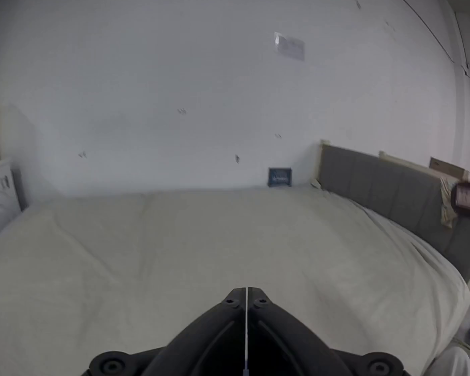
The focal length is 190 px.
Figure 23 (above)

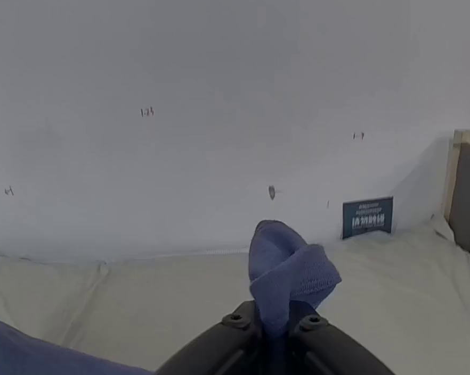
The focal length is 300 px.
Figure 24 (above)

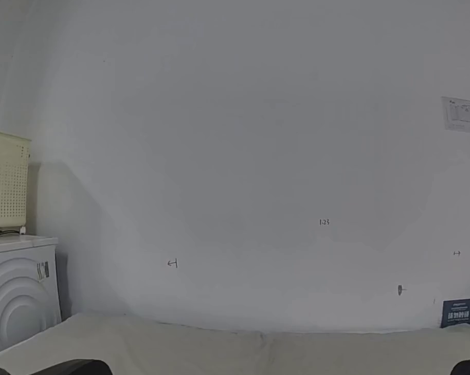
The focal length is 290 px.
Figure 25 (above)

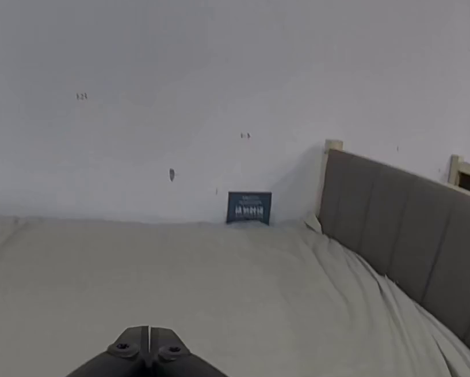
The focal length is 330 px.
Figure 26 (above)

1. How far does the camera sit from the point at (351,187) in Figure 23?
953 millimeters
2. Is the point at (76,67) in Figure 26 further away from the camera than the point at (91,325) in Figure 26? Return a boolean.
true
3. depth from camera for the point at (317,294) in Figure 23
400 millimeters
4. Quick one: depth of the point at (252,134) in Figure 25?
1230 millimeters
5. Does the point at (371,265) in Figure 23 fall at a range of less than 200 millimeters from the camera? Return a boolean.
false
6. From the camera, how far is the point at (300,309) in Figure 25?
1105 millimeters
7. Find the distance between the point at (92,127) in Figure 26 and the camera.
1090 millimeters
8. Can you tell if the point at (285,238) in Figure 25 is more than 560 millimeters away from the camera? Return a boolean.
true
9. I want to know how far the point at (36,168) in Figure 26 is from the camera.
1065 millimeters
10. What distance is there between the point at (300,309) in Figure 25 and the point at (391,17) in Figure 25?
1452 millimeters
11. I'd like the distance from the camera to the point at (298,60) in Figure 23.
1088 millimeters
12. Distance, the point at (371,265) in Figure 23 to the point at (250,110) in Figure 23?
1036 millimeters
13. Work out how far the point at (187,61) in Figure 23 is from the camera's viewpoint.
945 millimeters
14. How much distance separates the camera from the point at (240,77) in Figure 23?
1050 millimeters
